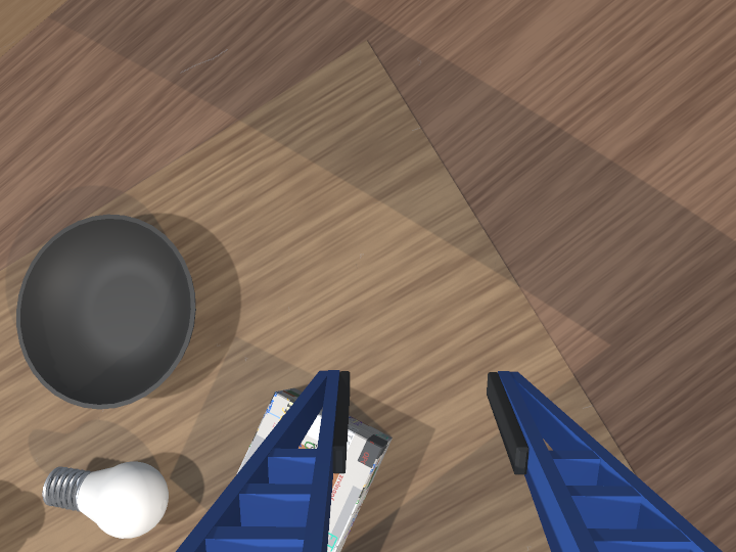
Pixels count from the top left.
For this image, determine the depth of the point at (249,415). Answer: Approximately 43.6 centimetres.
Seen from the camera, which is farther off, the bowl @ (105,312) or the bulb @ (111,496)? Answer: The bowl.
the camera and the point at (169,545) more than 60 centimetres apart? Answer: No.
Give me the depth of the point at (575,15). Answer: Approximately 43.0 centimetres.
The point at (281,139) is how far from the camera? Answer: Approximately 45.4 centimetres.
